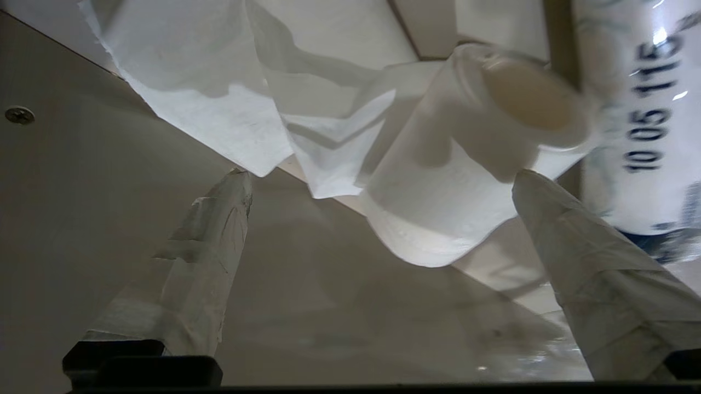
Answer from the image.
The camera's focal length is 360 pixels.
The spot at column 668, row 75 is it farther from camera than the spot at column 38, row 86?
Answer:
no
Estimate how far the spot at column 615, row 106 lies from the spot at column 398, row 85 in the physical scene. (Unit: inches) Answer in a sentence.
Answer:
From the spot at column 398, row 85 to the spot at column 615, row 106 it is 3.2 inches.
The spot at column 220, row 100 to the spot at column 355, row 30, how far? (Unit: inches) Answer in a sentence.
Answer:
The Euclidean distance from the spot at column 220, row 100 to the spot at column 355, row 30 measures 2.8 inches.
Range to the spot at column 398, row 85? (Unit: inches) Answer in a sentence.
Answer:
From the lens, the spot at column 398, row 85 is about 5.7 inches away.
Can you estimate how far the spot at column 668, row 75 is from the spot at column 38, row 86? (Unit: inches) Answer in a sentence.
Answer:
The distance from the spot at column 38, row 86 to the spot at column 668, row 75 is 9.0 inches.
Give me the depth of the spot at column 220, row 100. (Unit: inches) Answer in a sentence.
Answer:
The distance from the camera to the spot at column 220, row 100 comes out to 6.3 inches.
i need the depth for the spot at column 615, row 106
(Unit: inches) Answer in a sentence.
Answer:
The distance from the camera to the spot at column 615, row 106 comes out to 5.1 inches.
